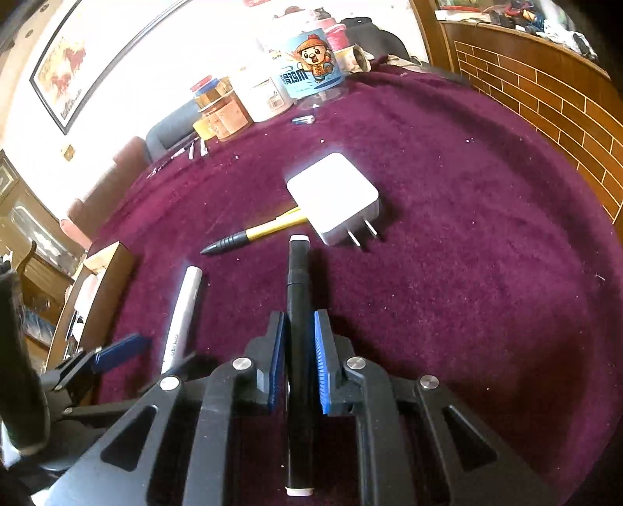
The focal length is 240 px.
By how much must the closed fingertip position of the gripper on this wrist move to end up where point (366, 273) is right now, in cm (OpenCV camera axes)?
(3.8, -2.7, 0.3)

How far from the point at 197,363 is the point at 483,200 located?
213 millimetres

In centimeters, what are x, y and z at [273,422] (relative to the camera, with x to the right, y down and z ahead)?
(-1.3, 8.6, 10.2)

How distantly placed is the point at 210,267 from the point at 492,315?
0.20m

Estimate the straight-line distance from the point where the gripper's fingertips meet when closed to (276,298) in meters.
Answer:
0.03

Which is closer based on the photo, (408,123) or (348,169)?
(348,169)

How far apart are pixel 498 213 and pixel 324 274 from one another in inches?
4.81

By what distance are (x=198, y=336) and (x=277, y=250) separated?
0.282 ft

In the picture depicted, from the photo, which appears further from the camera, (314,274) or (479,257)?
(314,274)

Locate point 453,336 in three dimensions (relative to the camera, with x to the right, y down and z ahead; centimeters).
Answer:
(7.3, 3.8, 9.1)

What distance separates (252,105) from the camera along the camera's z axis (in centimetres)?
35.4

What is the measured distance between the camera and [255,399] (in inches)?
2.54

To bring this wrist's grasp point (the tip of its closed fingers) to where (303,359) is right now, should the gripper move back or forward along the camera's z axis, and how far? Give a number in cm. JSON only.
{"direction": "back", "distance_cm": 3.0}

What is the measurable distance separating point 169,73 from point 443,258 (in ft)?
6.19

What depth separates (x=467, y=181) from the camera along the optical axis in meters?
0.14

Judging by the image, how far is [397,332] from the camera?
0.348 feet

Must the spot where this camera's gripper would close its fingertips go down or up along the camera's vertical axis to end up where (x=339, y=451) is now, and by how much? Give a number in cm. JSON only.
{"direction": "down", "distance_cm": 5.3}

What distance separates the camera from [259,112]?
14.26 inches

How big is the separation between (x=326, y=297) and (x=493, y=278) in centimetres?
9.6

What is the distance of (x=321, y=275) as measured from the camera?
0.476 feet

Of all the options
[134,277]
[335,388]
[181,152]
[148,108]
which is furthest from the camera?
[148,108]

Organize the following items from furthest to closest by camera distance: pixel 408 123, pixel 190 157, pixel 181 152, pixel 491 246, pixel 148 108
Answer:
1. pixel 148 108
2. pixel 181 152
3. pixel 190 157
4. pixel 408 123
5. pixel 491 246

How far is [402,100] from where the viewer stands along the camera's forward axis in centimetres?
22.5

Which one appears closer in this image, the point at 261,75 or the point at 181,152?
the point at 261,75

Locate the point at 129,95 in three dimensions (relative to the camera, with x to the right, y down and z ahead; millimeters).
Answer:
(-1285, -1224, 1168)

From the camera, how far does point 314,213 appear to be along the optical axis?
0.14 meters

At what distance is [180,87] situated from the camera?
1.22 meters
